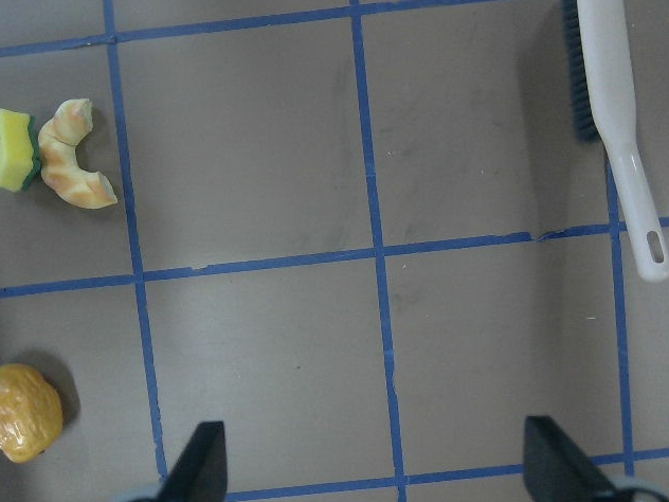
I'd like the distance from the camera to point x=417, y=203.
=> About 0.492 m.
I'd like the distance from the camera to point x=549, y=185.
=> About 0.490 m.
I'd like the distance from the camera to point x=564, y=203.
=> About 0.491 m.
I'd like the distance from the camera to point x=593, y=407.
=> About 0.503 m.
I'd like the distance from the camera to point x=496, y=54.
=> About 0.483 m.
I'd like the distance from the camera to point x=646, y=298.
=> About 0.496 m.
